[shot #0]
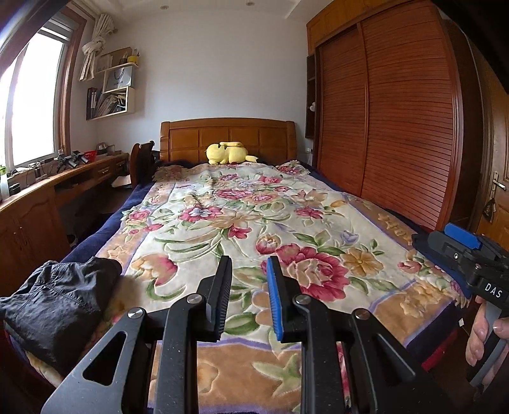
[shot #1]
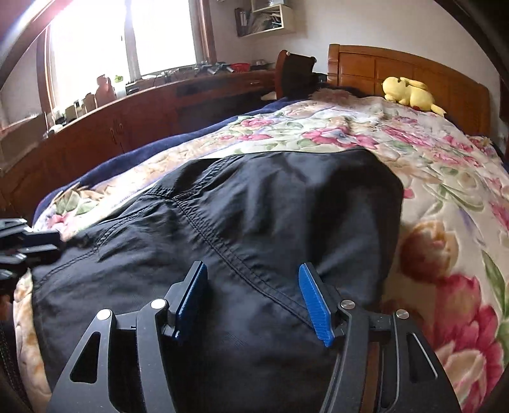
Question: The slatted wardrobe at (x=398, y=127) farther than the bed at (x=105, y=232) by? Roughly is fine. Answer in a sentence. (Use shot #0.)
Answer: Along the optical axis, the slatted wardrobe at (x=398, y=127) is offset behind the bed at (x=105, y=232) by 103 millimeters.

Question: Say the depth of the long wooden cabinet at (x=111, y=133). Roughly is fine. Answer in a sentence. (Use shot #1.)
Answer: Measured from the camera, the long wooden cabinet at (x=111, y=133) is 686 millimeters away.

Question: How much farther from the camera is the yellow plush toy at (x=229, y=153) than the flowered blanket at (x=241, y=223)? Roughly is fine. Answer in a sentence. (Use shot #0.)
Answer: Relative to the flowered blanket at (x=241, y=223), the yellow plush toy at (x=229, y=153) is further back by 860 millimeters.

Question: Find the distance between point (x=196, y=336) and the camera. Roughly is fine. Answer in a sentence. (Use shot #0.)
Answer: Point (x=196, y=336) sits 65 millimeters from the camera.

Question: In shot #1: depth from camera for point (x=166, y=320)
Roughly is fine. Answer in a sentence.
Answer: Relative to the camera, point (x=166, y=320) sits at a depth of 64 millimeters.

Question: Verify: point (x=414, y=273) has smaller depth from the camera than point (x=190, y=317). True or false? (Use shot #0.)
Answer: false

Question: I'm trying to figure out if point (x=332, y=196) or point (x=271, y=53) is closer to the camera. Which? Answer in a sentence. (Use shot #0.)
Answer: Of point (x=332, y=196) and point (x=271, y=53), the camera is closer to point (x=332, y=196).

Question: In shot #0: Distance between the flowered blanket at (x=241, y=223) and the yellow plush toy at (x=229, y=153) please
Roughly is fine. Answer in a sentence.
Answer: Going straight from the flowered blanket at (x=241, y=223) to the yellow plush toy at (x=229, y=153) covers 1039 millimeters.

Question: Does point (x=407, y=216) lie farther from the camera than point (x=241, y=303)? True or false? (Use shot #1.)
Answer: true

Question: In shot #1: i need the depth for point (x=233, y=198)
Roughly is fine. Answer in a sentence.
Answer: Looking through the camera, point (x=233, y=198) is about 139 millimeters away.

